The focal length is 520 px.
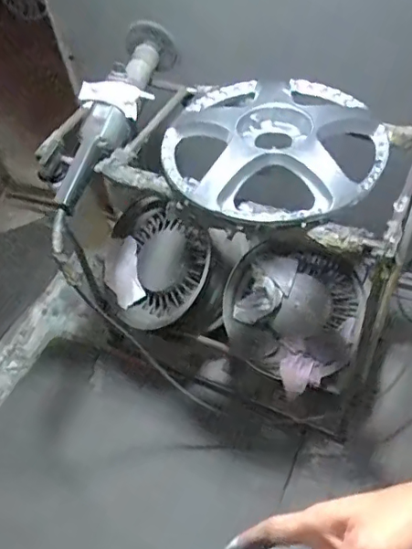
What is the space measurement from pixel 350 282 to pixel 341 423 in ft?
1.19

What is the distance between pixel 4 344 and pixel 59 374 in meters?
0.28

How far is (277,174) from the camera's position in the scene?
922mm

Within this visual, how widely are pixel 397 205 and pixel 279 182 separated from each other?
0.686 feet

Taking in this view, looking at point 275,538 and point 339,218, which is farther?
point 339,218

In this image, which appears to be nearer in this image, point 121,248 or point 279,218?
point 279,218

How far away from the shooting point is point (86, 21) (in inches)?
50.58

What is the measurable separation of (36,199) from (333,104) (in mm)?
1190

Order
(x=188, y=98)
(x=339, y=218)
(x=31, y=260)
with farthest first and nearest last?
(x=31, y=260), (x=188, y=98), (x=339, y=218)

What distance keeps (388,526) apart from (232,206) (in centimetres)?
60.4

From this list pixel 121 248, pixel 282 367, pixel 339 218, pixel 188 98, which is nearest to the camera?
pixel 339 218

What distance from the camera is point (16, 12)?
95.43 inches

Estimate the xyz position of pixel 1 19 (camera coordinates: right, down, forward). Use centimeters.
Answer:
(-95.2, -118.7, 247.5)

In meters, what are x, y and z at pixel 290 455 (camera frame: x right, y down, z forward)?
(0.215, 0.463, 1.319)

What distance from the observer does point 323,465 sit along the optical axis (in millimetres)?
1301

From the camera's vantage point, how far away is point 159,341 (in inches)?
59.56

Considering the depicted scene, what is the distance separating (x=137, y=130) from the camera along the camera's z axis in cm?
106.1

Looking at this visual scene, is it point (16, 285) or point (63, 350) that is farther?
point (16, 285)

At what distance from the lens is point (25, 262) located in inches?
71.59

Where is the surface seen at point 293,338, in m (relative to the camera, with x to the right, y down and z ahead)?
(0.213, 0.155, 1.252)

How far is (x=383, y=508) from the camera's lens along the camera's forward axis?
36.3 cm

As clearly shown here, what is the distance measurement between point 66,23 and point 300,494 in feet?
4.37

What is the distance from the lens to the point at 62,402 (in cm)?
141.4
